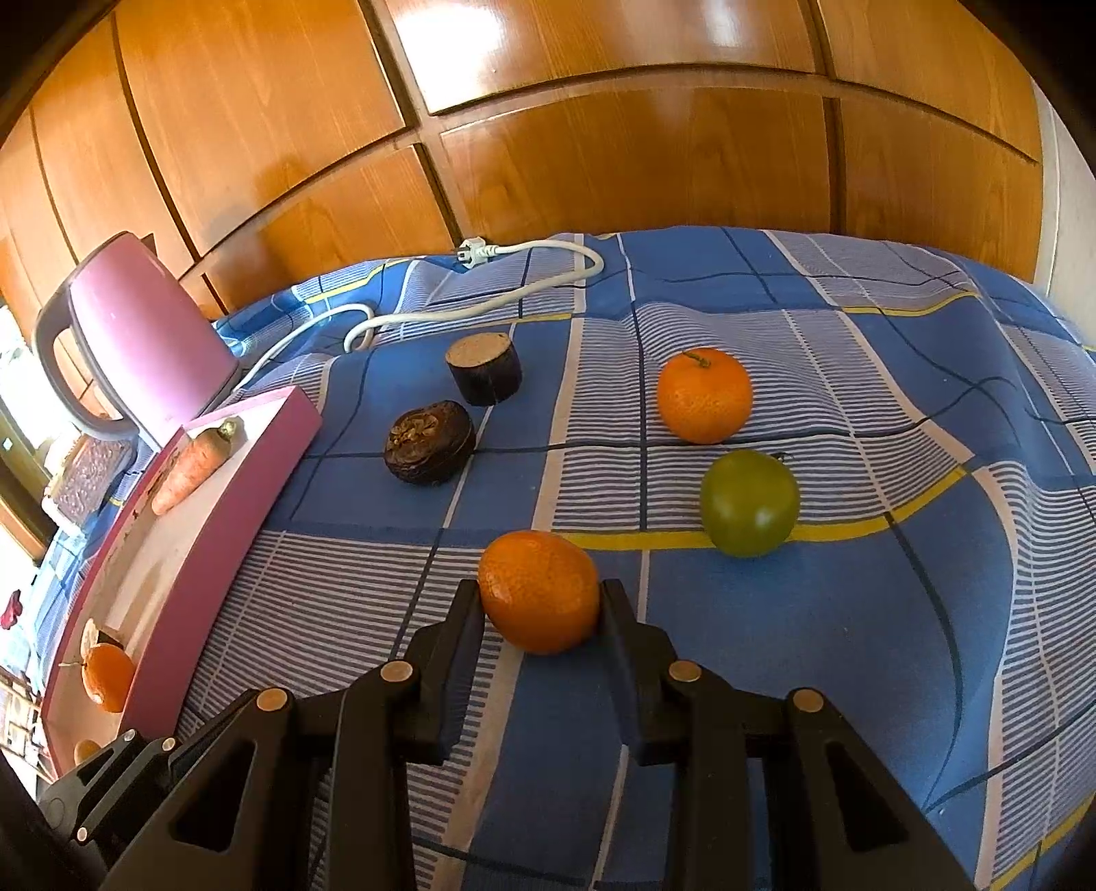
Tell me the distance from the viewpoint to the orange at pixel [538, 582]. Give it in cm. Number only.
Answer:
10.7
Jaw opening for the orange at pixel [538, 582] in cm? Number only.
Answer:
3.2
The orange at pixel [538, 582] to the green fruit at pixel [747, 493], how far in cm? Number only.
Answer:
6.6
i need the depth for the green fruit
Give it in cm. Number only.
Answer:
11.4
